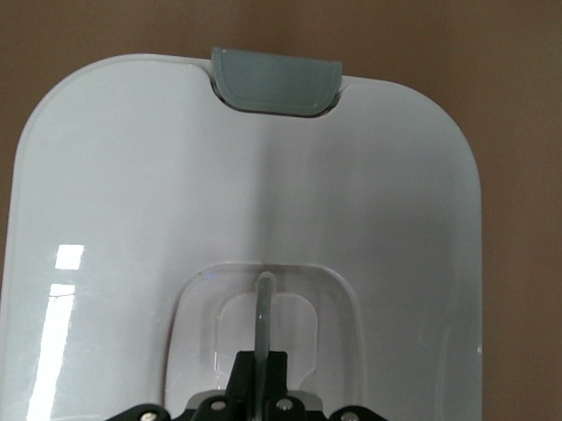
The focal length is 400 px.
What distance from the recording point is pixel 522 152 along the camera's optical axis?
1.191 ft

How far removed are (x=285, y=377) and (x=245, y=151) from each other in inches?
4.68

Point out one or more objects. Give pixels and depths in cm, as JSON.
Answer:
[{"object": "grey clip", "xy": [277, 78], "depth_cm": 21.2}]

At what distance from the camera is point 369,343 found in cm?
21.2

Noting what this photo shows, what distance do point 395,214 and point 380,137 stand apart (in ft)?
0.14

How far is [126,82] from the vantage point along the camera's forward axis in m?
0.20

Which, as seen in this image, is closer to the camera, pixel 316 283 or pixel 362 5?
pixel 316 283

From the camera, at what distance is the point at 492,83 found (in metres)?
0.36

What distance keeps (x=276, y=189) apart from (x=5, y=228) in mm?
159

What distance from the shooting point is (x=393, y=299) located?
0.22 m

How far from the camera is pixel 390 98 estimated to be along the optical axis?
0.746 ft

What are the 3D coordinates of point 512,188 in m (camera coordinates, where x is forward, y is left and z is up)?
(0.363, -0.215, 0.020)

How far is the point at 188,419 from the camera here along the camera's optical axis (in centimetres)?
11.7

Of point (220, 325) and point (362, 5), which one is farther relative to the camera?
point (362, 5)

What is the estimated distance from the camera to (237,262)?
0.683 feet

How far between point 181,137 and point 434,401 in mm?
199

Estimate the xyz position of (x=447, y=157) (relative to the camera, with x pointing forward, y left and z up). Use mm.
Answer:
(230, -97, 31)
